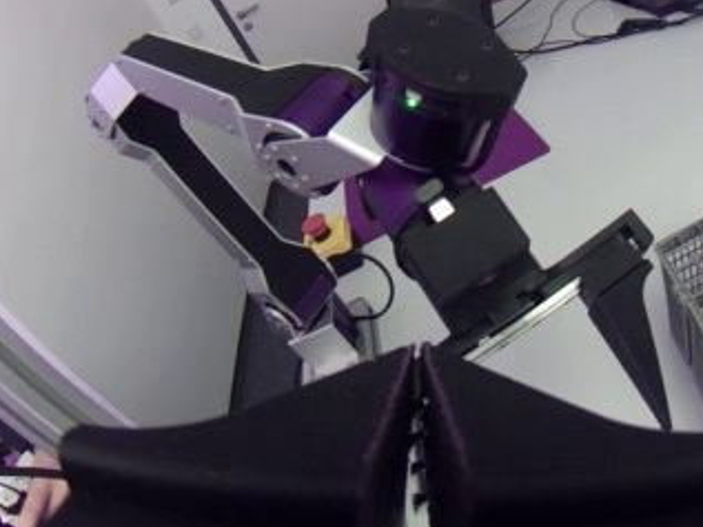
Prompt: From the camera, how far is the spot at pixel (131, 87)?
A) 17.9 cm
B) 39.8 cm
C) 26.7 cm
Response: B

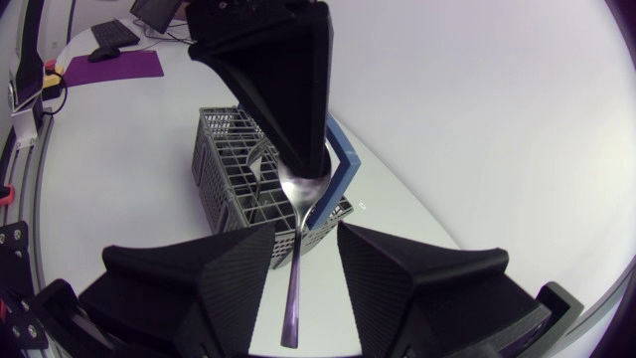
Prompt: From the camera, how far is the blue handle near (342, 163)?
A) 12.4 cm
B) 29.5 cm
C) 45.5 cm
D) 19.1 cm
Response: D

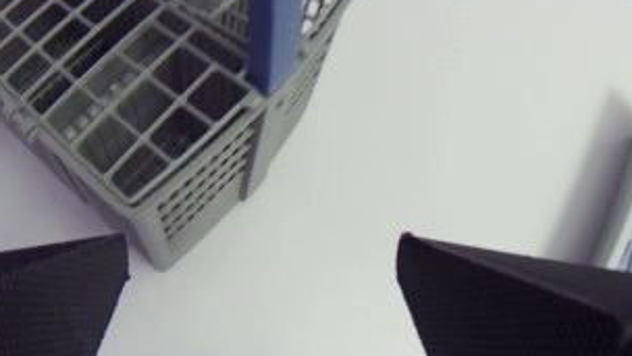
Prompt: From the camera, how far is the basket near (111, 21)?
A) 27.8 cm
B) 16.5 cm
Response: B

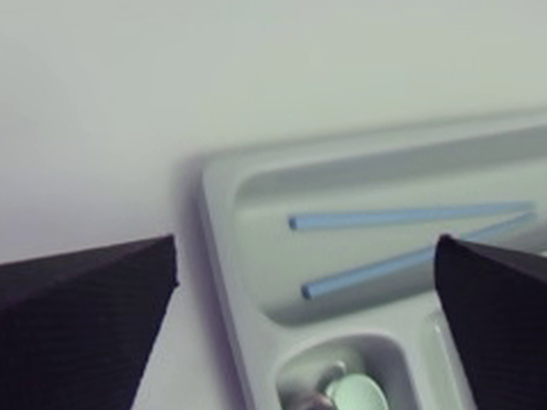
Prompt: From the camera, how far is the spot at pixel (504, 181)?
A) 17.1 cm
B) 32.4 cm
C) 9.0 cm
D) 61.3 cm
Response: B

